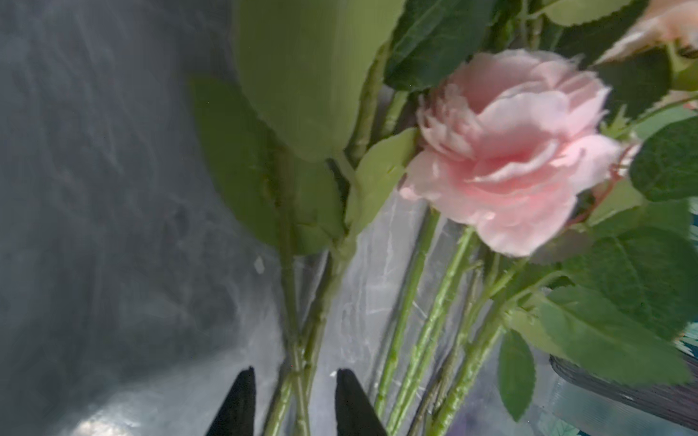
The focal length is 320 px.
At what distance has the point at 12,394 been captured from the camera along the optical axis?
0.199 ft

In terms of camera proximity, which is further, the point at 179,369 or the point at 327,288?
the point at 327,288

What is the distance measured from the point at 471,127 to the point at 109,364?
0.12 m

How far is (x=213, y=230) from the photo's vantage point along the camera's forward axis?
8.7 centimetres

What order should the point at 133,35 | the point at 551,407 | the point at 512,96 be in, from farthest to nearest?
the point at 551,407
the point at 512,96
the point at 133,35

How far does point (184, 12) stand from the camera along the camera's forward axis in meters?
0.07

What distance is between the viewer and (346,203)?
101mm

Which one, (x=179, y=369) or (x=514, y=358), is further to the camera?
(x=514, y=358)

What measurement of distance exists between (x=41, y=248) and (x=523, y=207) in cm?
13.5

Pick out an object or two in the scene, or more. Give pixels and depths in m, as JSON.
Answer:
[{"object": "pink peony", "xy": [508, 151], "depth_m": 0.111}]

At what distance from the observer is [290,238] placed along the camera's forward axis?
9.3 cm

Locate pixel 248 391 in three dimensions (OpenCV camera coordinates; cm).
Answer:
(-2.7, 4.2, 8.1)

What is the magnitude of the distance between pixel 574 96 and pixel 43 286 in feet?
0.51

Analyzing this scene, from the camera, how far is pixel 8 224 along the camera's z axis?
0.177 ft

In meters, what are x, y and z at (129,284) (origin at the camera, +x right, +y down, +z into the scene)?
(-0.056, 0.016, 0.074)

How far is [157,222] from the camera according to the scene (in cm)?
7.5

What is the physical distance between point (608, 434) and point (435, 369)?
52.5 centimetres

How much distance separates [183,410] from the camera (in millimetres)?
93
